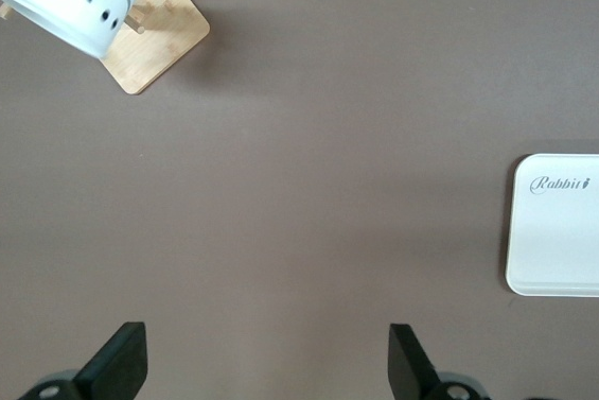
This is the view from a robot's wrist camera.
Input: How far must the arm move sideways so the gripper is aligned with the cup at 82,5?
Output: 15.5 cm left or so.
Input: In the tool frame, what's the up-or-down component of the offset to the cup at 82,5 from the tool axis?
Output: That's 19.2 cm up, gripper frame.
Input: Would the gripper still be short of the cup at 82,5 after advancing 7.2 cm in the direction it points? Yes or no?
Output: Yes.
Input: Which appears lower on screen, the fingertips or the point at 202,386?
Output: In the image, the point at 202,386 appears lower than the fingertips.
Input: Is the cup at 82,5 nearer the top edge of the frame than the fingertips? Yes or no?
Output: Yes.
